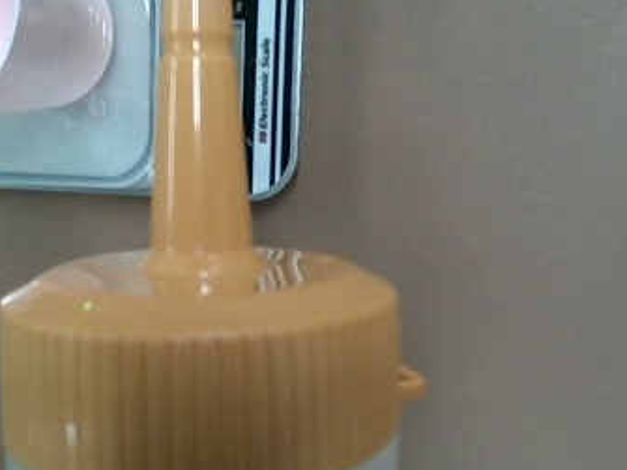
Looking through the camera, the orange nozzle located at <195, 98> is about 9.1 centimeters away.
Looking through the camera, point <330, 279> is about 29.4 centimeters away.
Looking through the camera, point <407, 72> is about 30.2 centimeters away.
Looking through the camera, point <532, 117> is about 29.3 centimeters away.
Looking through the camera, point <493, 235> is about 30.1 centimeters away.
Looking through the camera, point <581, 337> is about 29.7 centimeters away.
